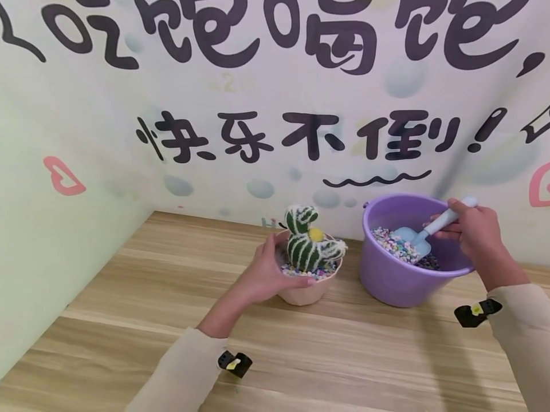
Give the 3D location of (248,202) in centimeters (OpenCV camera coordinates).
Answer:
(-6.1, -0.9, 64.0)

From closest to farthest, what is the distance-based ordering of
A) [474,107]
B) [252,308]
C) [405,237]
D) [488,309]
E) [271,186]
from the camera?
[488,309] < [474,107] < [405,237] < [252,308] < [271,186]

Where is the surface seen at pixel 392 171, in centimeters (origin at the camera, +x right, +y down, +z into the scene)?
(21.8, -7.1, 48.5)

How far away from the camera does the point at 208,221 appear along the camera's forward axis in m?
0.713

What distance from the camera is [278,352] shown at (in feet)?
1.525

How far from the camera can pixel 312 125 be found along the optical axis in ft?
1.485

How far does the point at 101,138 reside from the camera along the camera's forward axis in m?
0.546

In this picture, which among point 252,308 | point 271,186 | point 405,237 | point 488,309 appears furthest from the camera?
point 271,186

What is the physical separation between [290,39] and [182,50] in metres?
0.148

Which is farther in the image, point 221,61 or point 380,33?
point 221,61

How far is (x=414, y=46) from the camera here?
1.082 ft

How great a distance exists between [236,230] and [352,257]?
29.1 centimetres

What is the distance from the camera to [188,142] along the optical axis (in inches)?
20.23

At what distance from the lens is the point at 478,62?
320 mm

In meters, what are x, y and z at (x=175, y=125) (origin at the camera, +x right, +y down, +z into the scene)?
(-0.167, -0.151, 0.488)

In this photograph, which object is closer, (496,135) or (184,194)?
(496,135)

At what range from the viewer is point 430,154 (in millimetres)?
446

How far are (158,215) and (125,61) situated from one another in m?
0.414

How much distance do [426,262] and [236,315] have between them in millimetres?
401

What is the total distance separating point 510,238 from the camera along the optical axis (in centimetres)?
54.1

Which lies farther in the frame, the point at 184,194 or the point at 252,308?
the point at 184,194

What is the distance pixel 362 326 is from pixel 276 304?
0.169 meters

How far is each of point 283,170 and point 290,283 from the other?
0.244m
